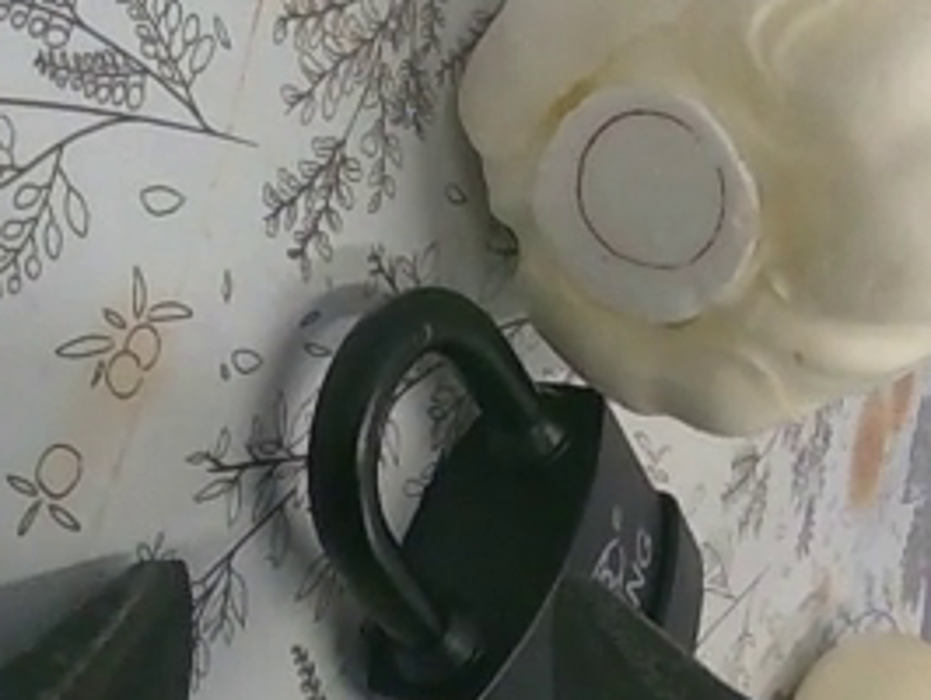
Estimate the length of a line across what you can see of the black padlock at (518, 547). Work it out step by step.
True span ≈ 4.8 cm
Endpoints: (367, 655), (639, 463)
Span in pixels = √((639 - 367)² + (655 - 463)²) = 333 px
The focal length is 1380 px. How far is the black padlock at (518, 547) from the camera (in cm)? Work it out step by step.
Depth = focal length · true span / span in pixels = 1380 · 4.8 / 333 = 19.9 cm
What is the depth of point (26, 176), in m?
0.13
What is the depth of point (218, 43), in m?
0.15
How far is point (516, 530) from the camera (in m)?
0.19
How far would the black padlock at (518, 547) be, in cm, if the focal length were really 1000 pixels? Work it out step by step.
Depth = focal length · true span / span in pixels = 1000 · 4.8 / 333 = 14.4 cm
